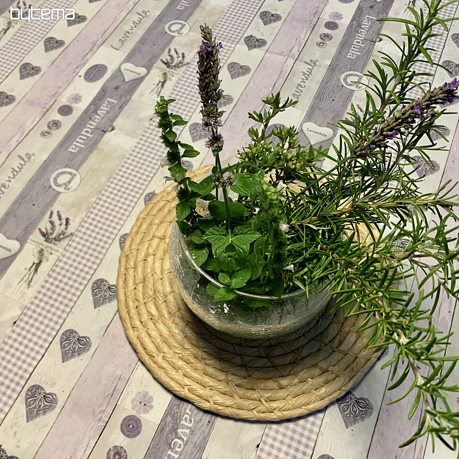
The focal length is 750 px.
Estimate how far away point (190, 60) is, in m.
0.944
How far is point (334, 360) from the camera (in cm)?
72.2
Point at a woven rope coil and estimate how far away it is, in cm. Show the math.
Position in the image: (225, 355)
Endpoints: (119, 277), (335, 399)
Size in the image = √((335 - 119)² + (399 - 277)²) = 248 px
Real size ≈ 23.8 cm
Depth = focal length × real size / size in the image = 750 × 23.8 / 248 = 72.0 cm
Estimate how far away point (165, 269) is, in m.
0.764
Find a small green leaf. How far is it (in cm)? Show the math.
Position in the image: (221, 210)
Endpoints: (209, 209), (245, 210)
Size in the image = √((245 - 209)² + (210 - 209)²) = 36 px
Real size ≈ 3.0 cm
Depth = focal length × real size / size in the image = 750 × 3.0 / 36 = 62.5 cm
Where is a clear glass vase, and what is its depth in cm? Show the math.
Position in the image: (242, 304)
Endpoints: (172, 273), (304, 324)
Size in the image = √((304 - 172)² + (324 - 273)²) = 142 px
Real size ≈ 12.2 cm
Depth = focal length × real size / size in the image = 750 × 12.2 / 142 = 64.4 cm
